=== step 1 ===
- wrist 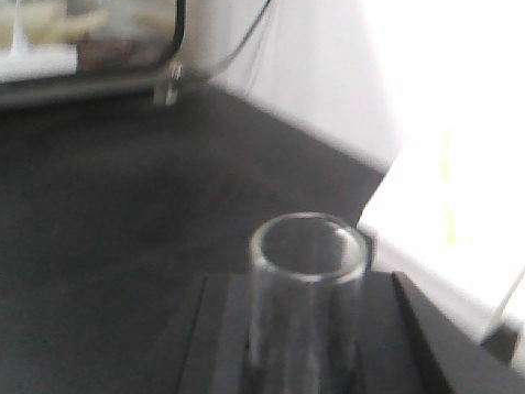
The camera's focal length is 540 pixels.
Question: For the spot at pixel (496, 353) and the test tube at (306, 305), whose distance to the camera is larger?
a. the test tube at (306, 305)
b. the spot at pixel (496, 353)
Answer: b

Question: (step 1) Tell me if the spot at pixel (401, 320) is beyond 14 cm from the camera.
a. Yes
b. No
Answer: b

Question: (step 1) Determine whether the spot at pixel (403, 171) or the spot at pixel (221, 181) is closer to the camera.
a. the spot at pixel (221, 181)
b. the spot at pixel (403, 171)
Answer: b

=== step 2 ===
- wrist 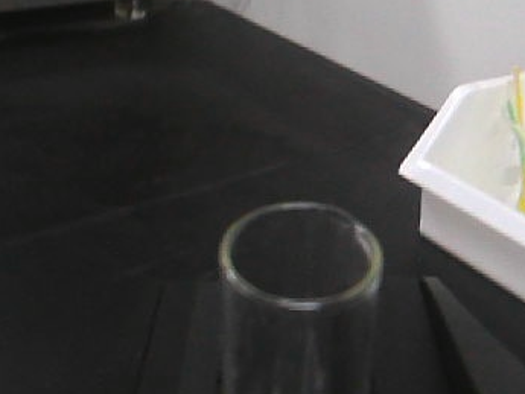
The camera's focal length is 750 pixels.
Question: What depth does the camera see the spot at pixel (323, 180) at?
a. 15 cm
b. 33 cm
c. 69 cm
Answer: c

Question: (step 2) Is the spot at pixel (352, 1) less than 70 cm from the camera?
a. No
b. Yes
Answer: a

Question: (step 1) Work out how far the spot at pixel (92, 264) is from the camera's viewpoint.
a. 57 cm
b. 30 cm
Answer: a

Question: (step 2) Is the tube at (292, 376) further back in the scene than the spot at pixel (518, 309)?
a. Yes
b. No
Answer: b

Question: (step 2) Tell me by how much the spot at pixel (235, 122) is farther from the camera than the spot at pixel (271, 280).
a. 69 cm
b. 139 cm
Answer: a

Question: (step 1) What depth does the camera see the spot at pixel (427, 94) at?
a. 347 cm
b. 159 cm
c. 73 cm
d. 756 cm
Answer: c

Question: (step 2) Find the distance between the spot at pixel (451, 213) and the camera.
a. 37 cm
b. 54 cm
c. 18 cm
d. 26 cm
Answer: b

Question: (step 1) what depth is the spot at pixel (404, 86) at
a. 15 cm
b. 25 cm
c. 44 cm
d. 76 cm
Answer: d

